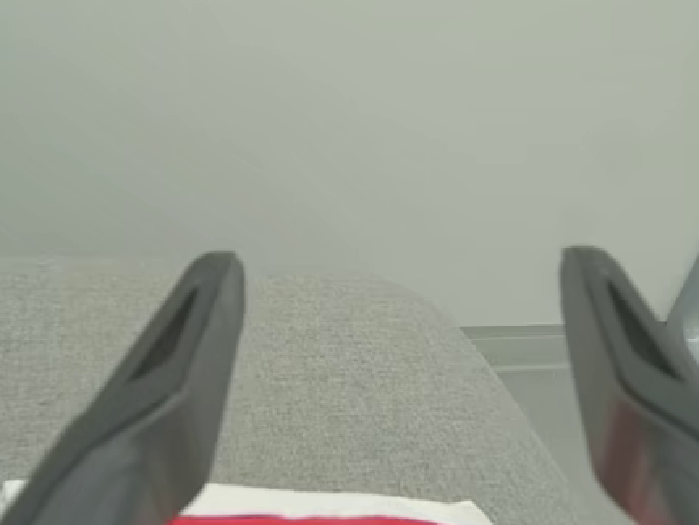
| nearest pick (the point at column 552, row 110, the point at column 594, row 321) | the point at column 594, row 321 |
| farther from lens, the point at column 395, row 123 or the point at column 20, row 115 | the point at column 395, row 123 |
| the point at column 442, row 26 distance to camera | 69.9 cm |
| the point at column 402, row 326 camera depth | 41.9 cm |
